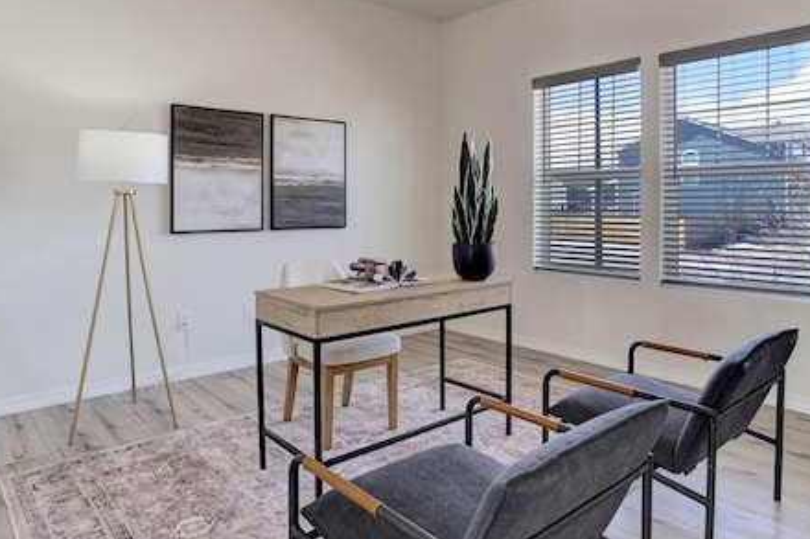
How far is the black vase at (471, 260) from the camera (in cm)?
295.5
